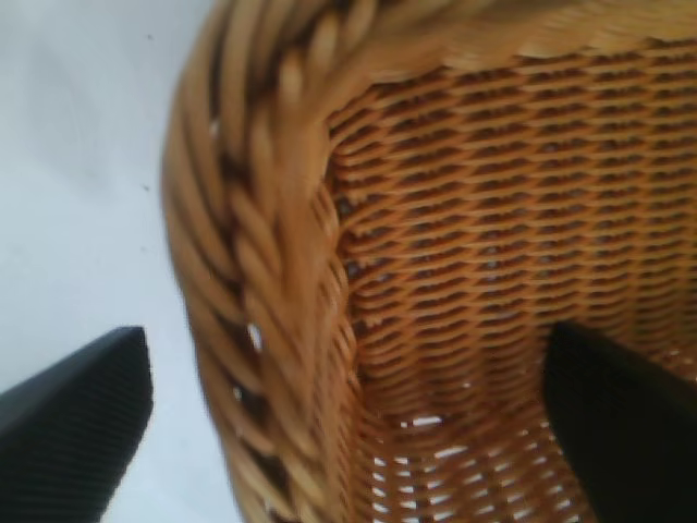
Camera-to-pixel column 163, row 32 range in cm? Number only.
15
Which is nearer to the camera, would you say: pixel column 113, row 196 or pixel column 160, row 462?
pixel column 113, row 196
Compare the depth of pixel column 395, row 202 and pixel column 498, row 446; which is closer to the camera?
pixel column 395, row 202
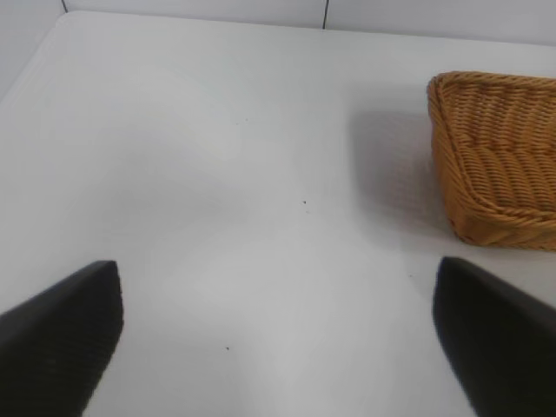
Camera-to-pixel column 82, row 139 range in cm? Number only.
51
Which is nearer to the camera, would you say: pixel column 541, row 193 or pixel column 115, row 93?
pixel column 541, row 193
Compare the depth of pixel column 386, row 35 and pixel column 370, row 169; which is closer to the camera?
pixel column 370, row 169
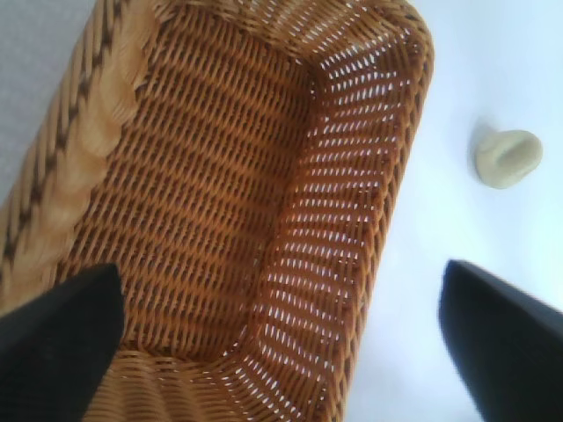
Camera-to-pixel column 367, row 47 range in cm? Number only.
29
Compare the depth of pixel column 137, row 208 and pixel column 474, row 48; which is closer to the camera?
pixel column 137, row 208
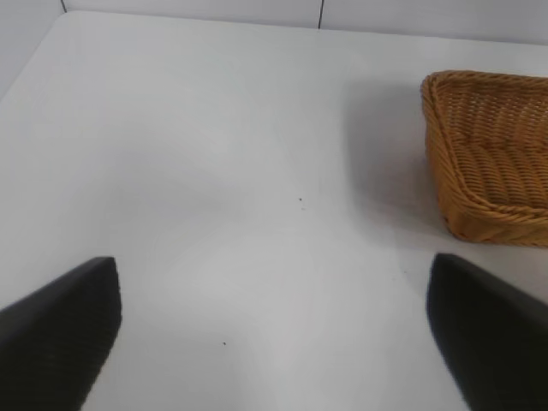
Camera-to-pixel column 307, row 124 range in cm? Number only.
54
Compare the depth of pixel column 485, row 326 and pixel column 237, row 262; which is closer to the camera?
pixel column 485, row 326
